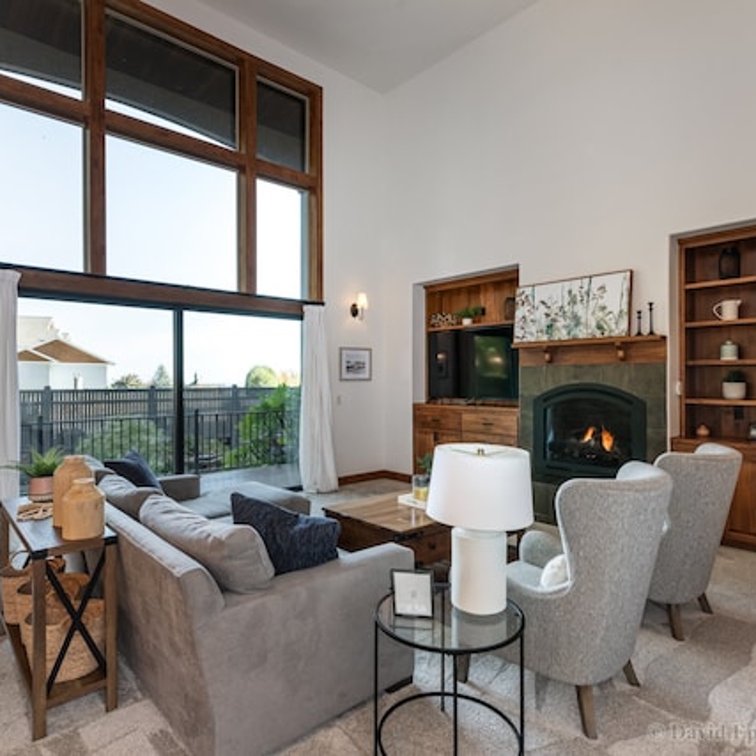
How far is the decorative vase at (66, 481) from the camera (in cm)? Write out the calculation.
Edge pixels: (89, 464), (52, 523)
Real size ≈ 32.4 cm
Size in pixels = sqrt((89 - 52)^2 + (523 - 464)^2) = 70 px
Focal length ≈ 520 px
Distance = focal length * real size / size in pixels = 520 * 32.4 / 70 = 240.7 cm
